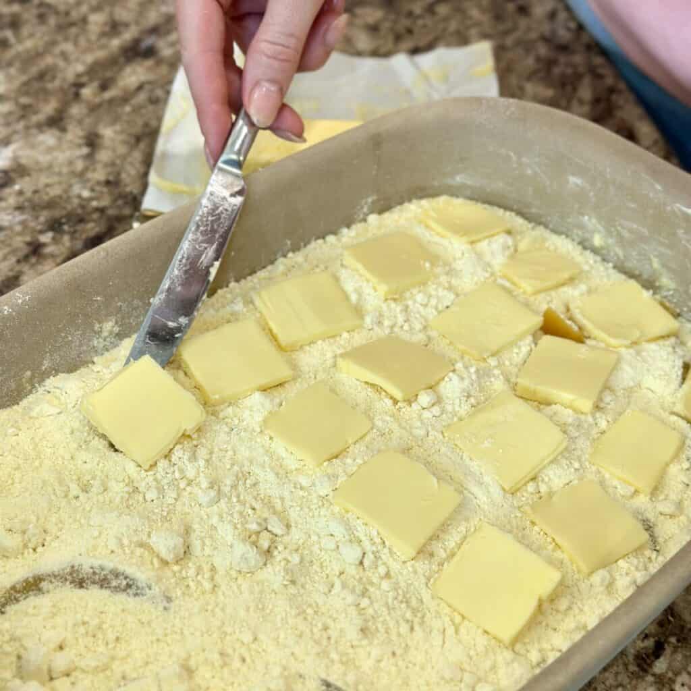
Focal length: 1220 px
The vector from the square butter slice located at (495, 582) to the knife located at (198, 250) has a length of 15.4 centimeters.
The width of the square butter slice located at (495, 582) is 3.2 centimeters.
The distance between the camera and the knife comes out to 42.8 centimeters.
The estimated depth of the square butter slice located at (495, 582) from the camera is 37.3 centimeters.
